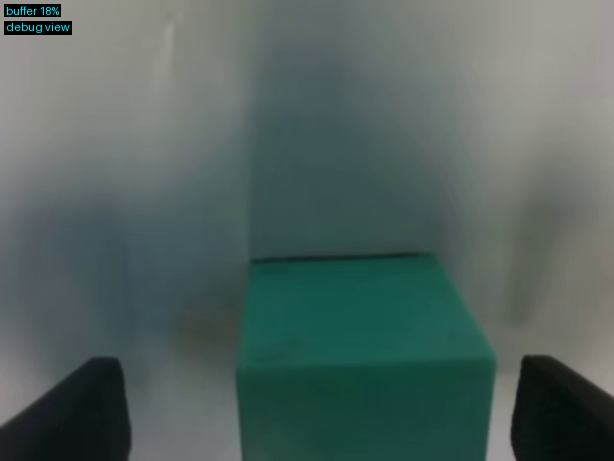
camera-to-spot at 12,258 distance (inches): 4.6
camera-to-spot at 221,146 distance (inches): 4.2
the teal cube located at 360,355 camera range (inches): 3.7
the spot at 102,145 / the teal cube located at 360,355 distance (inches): 2.3
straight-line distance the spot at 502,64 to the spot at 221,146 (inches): 2.1
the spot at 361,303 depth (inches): 4.2
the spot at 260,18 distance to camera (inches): 3.9
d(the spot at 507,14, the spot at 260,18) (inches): 1.7
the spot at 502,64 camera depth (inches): 4.1
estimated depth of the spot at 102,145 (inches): 4.2
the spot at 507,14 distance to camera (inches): 3.9
